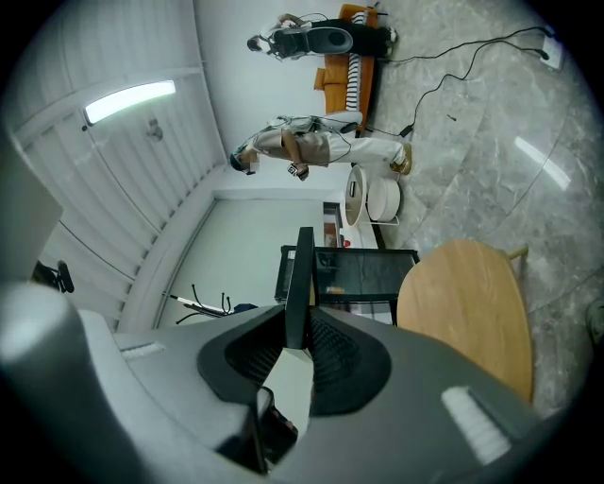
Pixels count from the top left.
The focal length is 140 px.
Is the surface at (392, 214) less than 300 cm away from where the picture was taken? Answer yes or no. Yes.
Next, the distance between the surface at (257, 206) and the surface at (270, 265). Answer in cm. 106.6
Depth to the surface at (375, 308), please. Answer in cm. 91.4
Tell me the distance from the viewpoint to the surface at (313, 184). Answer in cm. 209.6
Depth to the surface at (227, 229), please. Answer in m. 1.924
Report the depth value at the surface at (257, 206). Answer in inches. 85.9
